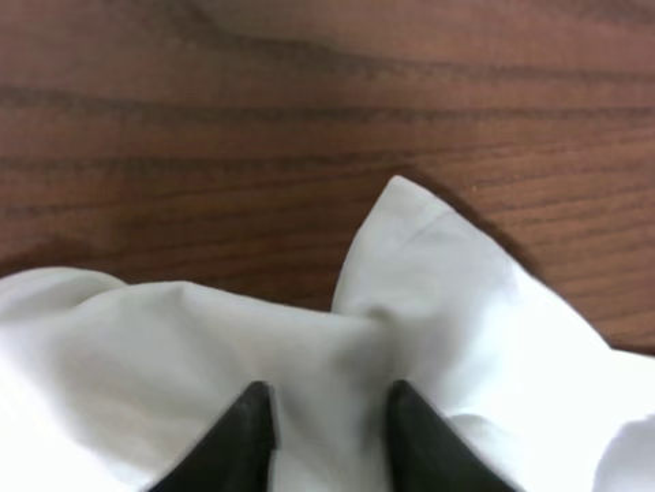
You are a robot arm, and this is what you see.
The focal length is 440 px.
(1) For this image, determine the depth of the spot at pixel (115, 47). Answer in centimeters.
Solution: 12.0
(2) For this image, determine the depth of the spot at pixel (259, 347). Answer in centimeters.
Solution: 10.8
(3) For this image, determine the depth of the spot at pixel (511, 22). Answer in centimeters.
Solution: 13.1
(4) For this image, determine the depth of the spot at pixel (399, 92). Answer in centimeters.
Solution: 12.7
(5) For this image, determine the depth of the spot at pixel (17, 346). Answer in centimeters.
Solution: 10.1
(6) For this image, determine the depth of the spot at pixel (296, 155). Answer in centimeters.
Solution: 12.3
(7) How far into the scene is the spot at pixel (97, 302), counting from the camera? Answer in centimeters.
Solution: 10.6
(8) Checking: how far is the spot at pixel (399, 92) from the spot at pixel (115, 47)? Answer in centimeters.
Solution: 7.9
